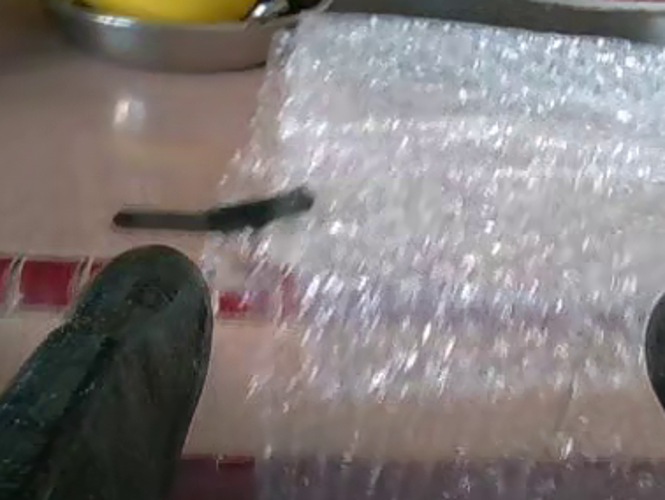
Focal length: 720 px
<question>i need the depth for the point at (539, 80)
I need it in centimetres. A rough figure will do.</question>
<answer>31</answer>
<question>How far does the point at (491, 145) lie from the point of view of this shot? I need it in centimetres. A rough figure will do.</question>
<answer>27</answer>
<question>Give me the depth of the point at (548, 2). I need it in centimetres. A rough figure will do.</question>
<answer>64</answer>
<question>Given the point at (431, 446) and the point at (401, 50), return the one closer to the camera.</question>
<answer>point at (431, 446)</answer>
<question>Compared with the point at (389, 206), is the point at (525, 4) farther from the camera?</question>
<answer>yes</answer>
